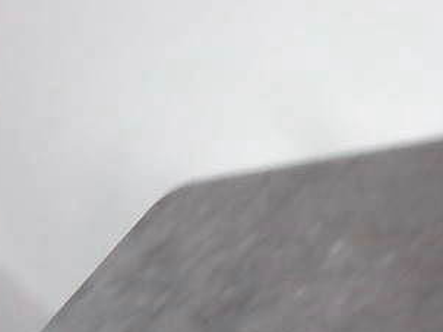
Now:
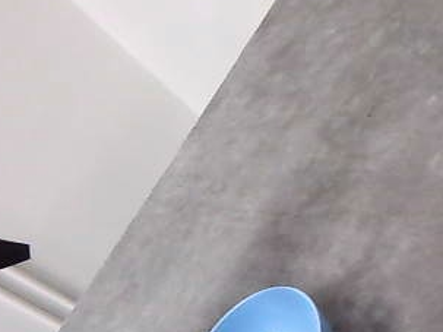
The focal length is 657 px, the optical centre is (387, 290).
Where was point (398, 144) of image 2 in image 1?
[269, 328]
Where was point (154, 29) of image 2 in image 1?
[15, 226]
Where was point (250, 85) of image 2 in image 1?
[120, 277]
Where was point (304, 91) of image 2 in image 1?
[177, 283]
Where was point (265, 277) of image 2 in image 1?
out of view
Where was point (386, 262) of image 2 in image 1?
out of view
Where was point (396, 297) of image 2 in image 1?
out of view
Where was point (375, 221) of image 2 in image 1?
out of view
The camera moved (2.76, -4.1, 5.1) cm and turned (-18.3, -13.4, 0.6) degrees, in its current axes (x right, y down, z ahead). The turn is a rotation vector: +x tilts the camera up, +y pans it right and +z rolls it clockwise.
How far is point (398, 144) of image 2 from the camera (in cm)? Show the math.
In image 1: (269, 328)
Lens distortion: small
Without the rotation = (269, 328) rotated by (18.3, 13.4, -0.6) degrees = (423, 115)
Disparity in y = 115 - 144 = -29 px
Pixels from centre = 115 - 290 = -175 px
Depth = (focal length * move down - pixels from centre * move ahead) / disparity = (657 * (-4.1) - (-175) * 5.1) / (-29) = (-2693.7 - (-892.5)) / (-29) = -1801.2 / (-29) = 62.1 cm
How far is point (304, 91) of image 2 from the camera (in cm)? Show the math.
In image 1: (177, 283)
Lens distortion: small
Without the rotation = (177, 283) rotated by (18.3, 13.4, -0.6) degrees = (331, 71)
Disparity in x = 331 - 304 = 27 px
Pixels from centre = 331 - 387 = -56 px
Depth = (focal length * move right - pixels from centre * move ahead) / disparity = (657 * 2.76 - (-56) * 5.1) / 27 = (1813.32 - (-285.6)) / 27 = 2098.92 / 27 = 77.7 cm
